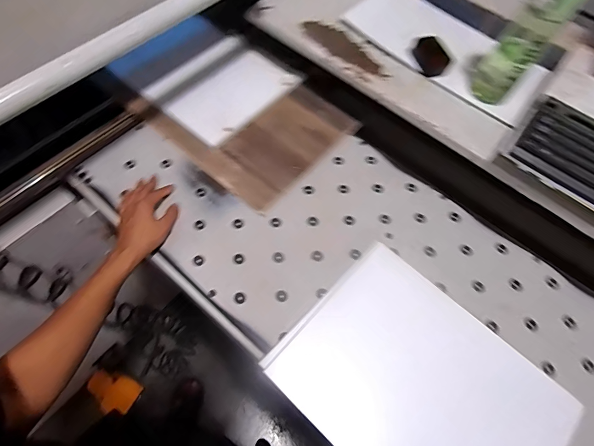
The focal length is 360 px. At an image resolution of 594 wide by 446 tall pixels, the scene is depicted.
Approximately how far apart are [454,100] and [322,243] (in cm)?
36.4

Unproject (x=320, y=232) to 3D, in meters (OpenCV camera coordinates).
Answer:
(0.043, 0.019, 0.678)

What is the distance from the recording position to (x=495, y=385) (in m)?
0.565

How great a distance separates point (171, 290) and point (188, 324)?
0.153 m

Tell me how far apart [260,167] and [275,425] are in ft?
3.379

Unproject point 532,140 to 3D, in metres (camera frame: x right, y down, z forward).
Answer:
(0.376, -0.131, 0.603)

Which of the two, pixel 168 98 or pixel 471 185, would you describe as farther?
pixel 471 185

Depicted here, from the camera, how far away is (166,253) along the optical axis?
2.037 feet

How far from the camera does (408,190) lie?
0.736 m

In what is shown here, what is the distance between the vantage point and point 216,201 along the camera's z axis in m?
0.680

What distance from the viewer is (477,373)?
575 mm

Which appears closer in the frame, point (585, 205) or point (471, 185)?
point (585, 205)

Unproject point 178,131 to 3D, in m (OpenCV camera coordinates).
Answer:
(-0.249, -0.191, 0.738)

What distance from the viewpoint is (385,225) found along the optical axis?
69.8cm

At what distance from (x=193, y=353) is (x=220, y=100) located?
1.022 m

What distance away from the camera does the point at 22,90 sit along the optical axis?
0.427 m

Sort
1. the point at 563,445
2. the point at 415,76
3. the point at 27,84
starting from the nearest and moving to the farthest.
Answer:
1. the point at 27,84
2. the point at 563,445
3. the point at 415,76

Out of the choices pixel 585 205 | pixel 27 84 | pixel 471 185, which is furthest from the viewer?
pixel 471 185

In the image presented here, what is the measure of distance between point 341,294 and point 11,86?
0.551m

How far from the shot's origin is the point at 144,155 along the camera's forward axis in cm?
70.7

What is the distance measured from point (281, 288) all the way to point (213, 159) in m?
0.296

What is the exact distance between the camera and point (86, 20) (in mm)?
515
